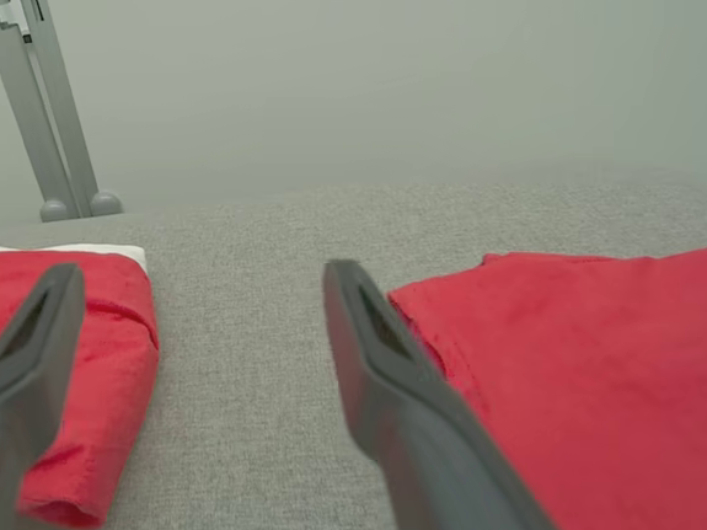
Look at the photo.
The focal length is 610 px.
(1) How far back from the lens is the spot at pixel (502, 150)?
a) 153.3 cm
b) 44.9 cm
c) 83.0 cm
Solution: c) 83.0 cm
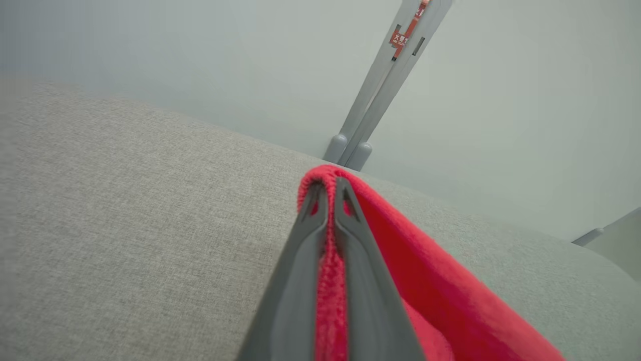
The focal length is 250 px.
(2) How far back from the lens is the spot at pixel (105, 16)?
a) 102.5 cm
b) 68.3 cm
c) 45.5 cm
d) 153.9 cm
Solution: c) 45.5 cm
